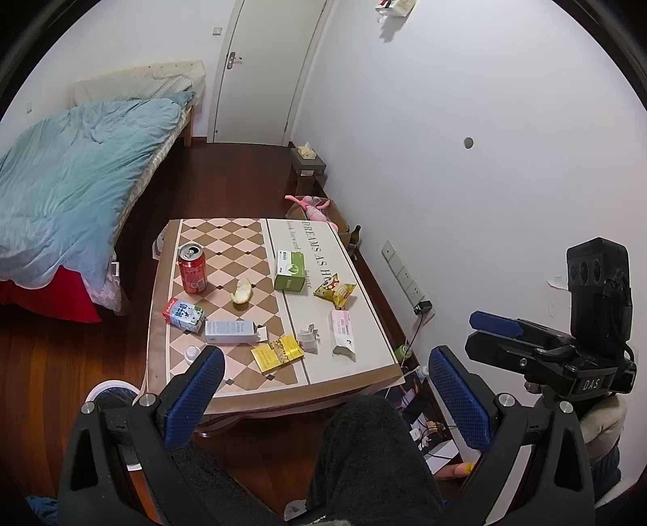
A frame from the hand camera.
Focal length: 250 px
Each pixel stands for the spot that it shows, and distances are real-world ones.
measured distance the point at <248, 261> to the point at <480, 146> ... 88.2 cm.
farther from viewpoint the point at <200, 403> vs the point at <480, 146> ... The point at <480, 146>.
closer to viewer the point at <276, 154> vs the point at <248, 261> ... The point at <248, 261>.
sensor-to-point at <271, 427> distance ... 75.2 cm.
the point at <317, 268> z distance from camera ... 71.9 cm.
